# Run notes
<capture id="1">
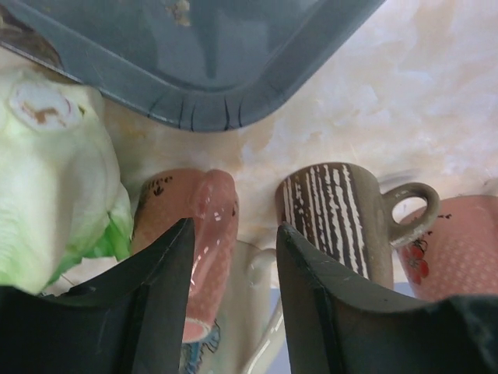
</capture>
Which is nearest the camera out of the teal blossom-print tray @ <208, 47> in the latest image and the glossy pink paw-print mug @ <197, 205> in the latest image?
Should be the teal blossom-print tray.
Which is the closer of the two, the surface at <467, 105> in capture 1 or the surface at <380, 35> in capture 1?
The surface at <380, 35> in capture 1 sits closer.
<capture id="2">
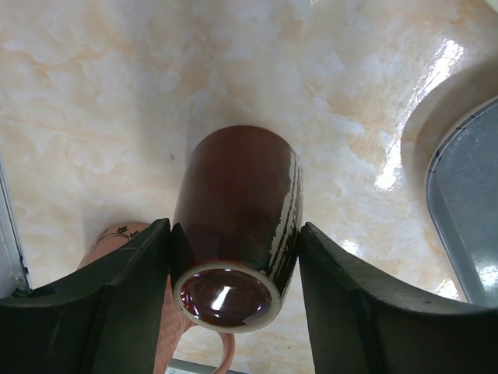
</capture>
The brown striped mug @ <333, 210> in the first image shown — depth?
The brown striped mug @ <333, 210> in the first image shown sits about 185 mm away.
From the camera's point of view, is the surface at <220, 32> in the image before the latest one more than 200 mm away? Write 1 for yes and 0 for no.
0
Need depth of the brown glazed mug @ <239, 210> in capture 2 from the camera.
It's about 129 mm away.
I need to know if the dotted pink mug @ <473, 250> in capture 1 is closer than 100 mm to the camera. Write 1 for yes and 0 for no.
0
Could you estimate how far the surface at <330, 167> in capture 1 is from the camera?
The depth is 202 mm.
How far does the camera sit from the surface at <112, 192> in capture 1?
Approximately 148 mm.
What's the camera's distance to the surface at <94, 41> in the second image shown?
159 mm, roughly.
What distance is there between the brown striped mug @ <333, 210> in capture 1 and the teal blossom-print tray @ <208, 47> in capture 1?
Straight line: 105 mm.
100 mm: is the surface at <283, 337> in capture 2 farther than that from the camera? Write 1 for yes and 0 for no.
1
